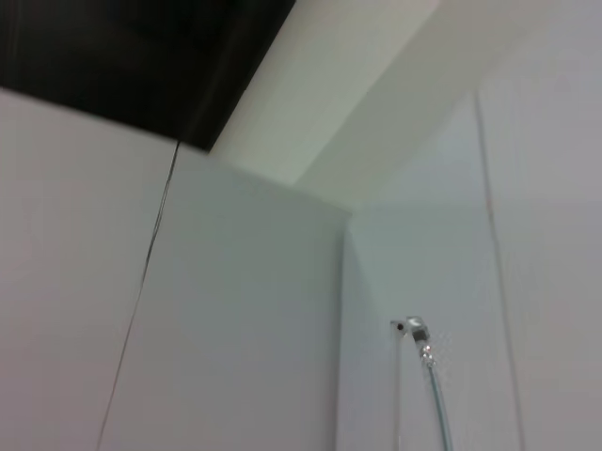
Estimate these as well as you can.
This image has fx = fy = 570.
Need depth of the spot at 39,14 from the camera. Approximately 276.2 cm.
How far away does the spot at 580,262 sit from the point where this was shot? It's roughly 56.6 cm from the lens.
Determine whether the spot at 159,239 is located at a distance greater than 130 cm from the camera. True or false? False
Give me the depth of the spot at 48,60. I'd estimate 293.8 cm.
